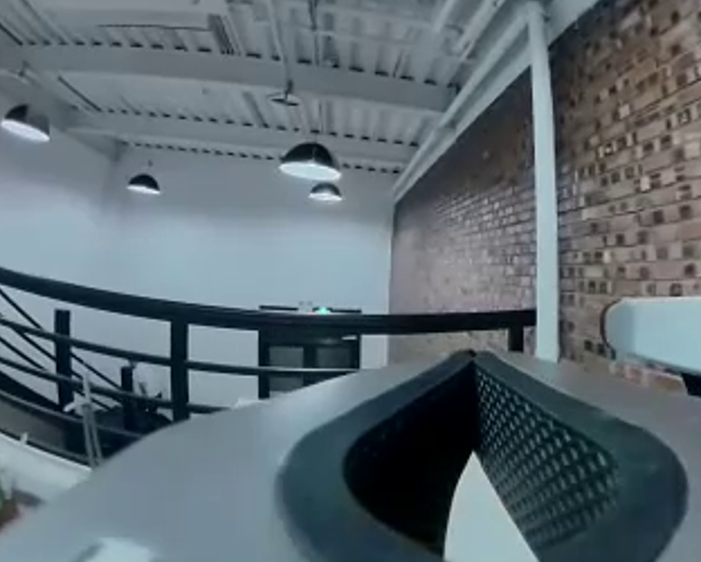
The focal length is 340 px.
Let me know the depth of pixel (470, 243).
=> 2.52m
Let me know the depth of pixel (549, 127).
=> 1.17m
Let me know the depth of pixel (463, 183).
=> 2.70m
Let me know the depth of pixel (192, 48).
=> 2.88m
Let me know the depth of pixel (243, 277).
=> 6.48m
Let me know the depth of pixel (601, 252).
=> 1.08m
